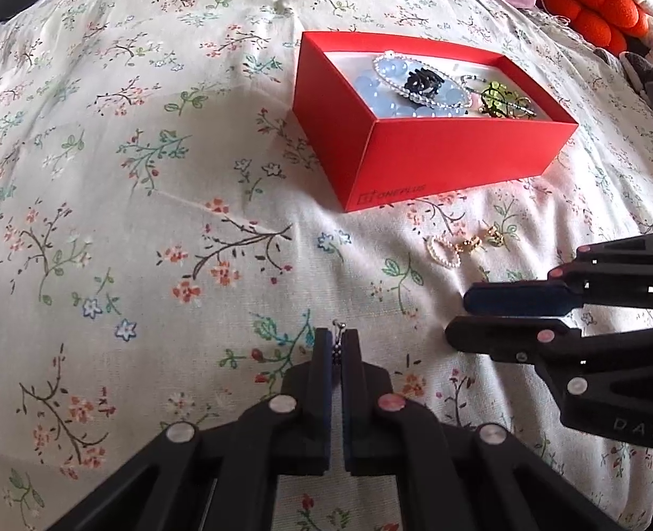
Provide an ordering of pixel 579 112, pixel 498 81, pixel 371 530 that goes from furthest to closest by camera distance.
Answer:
pixel 579 112, pixel 498 81, pixel 371 530

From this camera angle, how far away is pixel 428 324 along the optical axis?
14.1 centimetres

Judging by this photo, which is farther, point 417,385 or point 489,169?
point 489,169

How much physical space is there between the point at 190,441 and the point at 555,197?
260 mm

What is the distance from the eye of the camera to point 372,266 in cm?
15.1

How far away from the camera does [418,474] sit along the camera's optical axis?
5.4cm

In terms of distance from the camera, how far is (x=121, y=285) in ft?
0.39

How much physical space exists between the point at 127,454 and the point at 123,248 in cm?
8.8

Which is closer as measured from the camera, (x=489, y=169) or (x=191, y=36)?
(x=489, y=169)

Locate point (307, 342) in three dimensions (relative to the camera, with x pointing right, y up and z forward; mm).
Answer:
(-8, -31, 128)

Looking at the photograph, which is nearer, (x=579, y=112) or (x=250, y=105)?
(x=250, y=105)

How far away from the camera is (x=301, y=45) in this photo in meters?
0.15

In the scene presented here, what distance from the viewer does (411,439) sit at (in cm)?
6.4

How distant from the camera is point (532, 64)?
32.0cm

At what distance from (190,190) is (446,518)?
0.522 feet

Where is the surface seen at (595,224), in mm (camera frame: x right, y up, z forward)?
(215, 31, 196)

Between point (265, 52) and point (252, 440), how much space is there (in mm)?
260

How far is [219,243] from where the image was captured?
13.7 centimetres

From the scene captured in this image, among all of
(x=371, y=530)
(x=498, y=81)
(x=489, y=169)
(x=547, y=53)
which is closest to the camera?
(x=371, y=530)

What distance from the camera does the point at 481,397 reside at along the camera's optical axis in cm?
12.5

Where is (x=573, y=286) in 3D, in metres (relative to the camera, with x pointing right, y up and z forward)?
(0.109, -0.010, 0.116)

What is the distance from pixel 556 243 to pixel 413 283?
0.12 m

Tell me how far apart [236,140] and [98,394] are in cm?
14.3
